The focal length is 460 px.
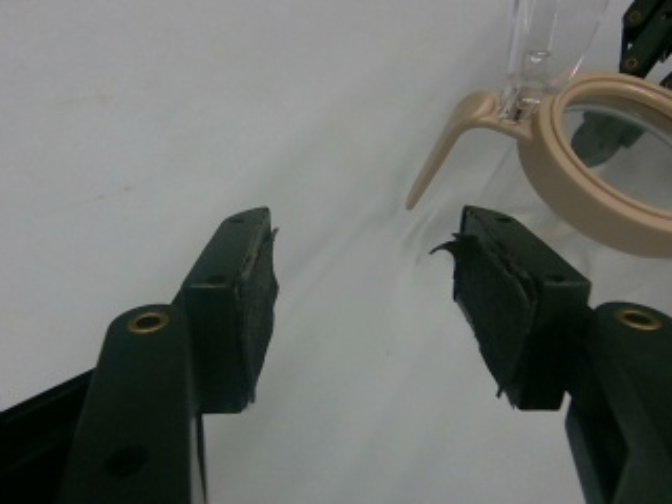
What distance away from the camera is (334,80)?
303mm

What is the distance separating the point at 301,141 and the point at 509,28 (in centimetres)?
21.8

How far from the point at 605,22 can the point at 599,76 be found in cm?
26.5

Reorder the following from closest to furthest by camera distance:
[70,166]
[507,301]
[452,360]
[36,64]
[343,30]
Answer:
[507,301] < [452,360] < [70,166] < [36,64] < [343,30]

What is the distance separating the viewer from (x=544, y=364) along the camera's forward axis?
7.9 cm

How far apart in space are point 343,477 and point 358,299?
7.8 cm

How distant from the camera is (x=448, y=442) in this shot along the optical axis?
18.9 cm

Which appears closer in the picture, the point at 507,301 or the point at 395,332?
the point at 507,301

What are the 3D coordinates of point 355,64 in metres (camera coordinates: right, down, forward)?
(0.014, -0.131, 0.317)

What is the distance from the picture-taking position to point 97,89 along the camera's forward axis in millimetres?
269

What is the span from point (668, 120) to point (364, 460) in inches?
7.04

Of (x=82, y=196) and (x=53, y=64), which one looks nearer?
(x=82, y=196)

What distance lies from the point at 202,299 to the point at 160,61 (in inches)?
10.47

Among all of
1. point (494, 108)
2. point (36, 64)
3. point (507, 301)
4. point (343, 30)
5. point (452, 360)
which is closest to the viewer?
point (507, 301)

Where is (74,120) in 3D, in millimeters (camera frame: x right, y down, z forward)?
(-147, -74, 254)

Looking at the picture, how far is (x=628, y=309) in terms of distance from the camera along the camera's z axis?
0.07 meters

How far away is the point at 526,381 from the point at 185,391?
2.23 inches

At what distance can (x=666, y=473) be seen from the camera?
0.05 metres

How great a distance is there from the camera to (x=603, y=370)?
6.7 cm

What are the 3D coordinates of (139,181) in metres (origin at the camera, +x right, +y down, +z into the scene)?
(-0.103, -0.037, 0.238)

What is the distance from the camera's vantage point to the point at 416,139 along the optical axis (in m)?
0.28

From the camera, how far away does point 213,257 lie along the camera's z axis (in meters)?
0.09

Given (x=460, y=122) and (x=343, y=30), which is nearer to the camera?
(x=460, y=122)
